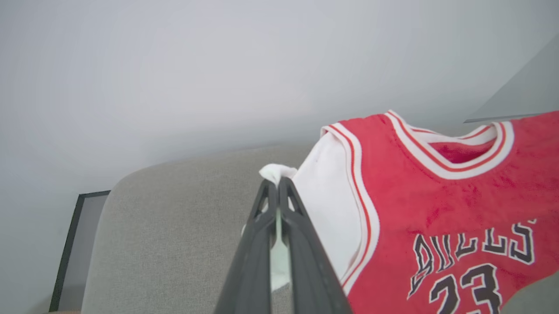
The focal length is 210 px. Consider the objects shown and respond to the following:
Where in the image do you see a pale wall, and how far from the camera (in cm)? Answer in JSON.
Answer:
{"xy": [218, 66], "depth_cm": 40.3}

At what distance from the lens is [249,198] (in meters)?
0.399

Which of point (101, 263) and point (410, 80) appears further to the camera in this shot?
point (410, 80)

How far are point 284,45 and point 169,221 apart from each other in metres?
0.371

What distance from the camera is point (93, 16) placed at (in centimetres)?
31.3

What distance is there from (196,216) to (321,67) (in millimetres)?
366

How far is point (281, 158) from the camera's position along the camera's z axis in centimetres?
46.1

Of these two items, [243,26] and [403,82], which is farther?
[403,82]

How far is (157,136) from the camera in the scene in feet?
1.795

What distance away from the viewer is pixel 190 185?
41.4 cm

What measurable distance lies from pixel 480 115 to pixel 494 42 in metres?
0.268

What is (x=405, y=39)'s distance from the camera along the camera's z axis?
393 millimetres

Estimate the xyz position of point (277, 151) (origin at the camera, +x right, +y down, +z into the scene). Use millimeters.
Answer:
(-3, 3, 475)

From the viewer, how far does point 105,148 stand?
563 millimetres

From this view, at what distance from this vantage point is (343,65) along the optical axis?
0.426 metres

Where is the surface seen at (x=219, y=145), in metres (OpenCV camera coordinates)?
(-0.165, -0.014, 0.598)

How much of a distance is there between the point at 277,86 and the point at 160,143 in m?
0.350
